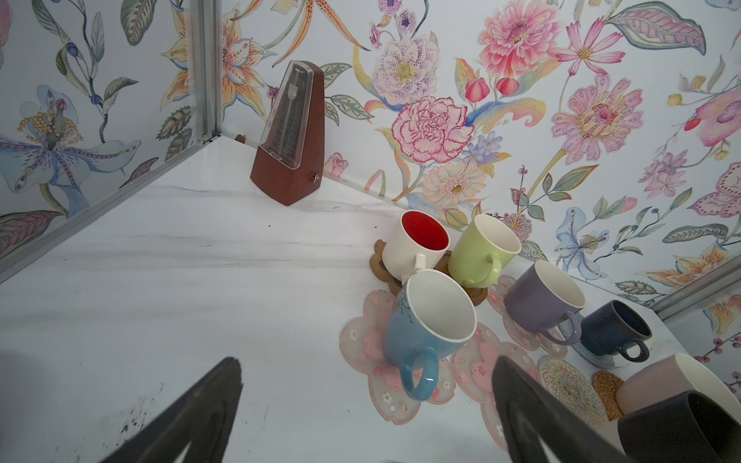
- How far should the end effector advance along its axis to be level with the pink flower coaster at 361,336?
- 0.176 m
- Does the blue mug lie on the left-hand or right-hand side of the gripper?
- right
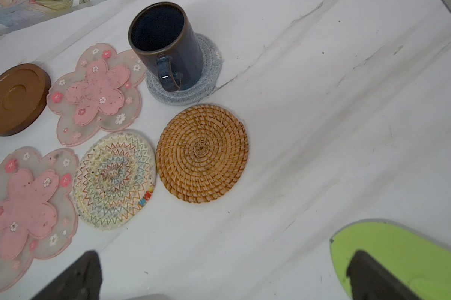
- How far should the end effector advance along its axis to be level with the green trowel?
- 0.060 m
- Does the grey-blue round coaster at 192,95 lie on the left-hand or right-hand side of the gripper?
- left
